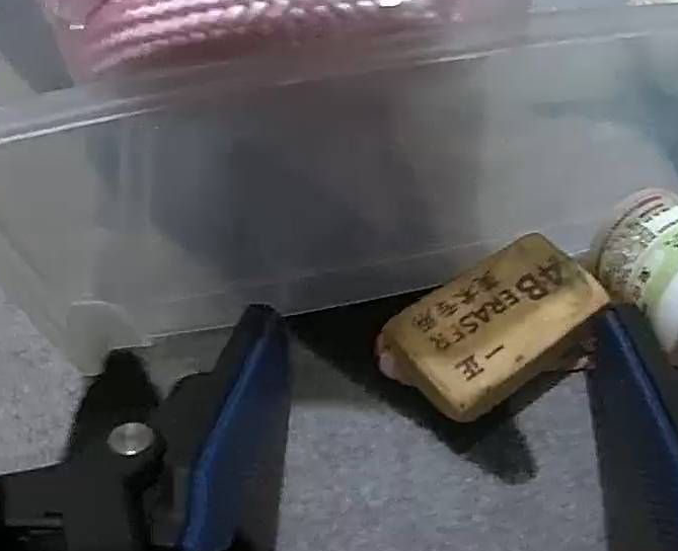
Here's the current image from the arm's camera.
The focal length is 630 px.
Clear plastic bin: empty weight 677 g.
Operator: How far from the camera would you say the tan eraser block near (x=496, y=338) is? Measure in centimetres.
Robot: 11.0
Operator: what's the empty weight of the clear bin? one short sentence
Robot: The clear bin weighs 677 g empty.
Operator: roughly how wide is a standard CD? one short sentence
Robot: A standard CD is 12 cm across.
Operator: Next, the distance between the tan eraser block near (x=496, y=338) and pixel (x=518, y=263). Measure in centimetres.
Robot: 1.6
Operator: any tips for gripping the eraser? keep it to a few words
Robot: Grip gently, it's soft.
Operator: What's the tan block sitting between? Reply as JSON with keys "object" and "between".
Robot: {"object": "tan block", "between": "the two gripper jaws"}
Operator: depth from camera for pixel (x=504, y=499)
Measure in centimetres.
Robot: 11.5
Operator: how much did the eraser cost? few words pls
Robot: Can't tell from the photo.
